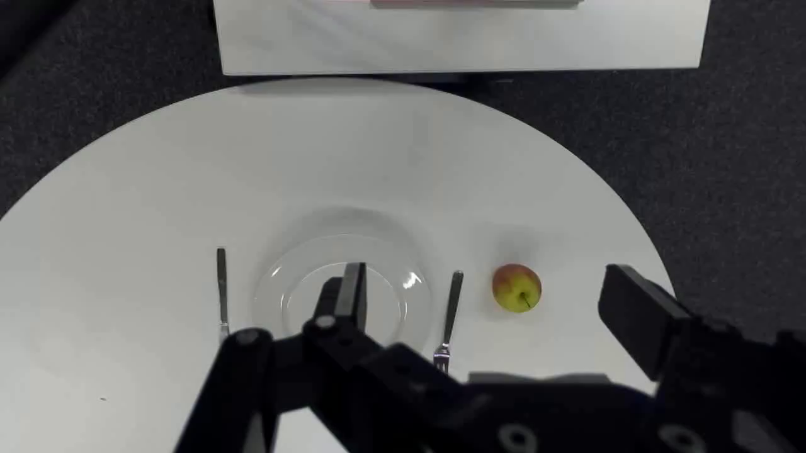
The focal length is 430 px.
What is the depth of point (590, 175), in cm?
61.2
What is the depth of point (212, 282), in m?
0.594
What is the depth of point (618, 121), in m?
1.328
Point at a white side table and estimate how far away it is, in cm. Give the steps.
Position in the image: (454, 44)
Edge pixels: (218, 38), (704, 38)
Size in the image = 704 - 218 = 486 px
Physical size ≈ 58.6 cm
Depth = focal length · physical size / size in the image = 430 · 58.6 / 486 = 51.8 cm
